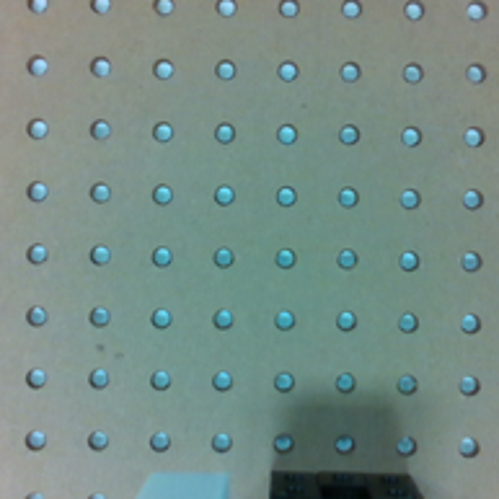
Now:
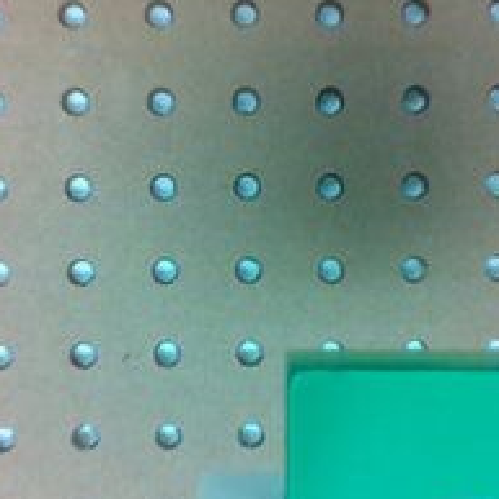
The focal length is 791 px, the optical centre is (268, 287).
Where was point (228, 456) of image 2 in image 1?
out of view
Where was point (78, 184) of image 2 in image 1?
out of view
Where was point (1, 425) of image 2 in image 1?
out of view
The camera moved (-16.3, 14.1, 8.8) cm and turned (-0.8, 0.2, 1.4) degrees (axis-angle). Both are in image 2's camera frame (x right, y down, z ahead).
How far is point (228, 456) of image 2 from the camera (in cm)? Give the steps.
In image 1: out of view, so can't triangulate
Depth ≈ 24.3 cm
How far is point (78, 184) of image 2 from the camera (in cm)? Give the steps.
In image 1: out of view, so can't triangulate
Depth ≈ 24.0 cm
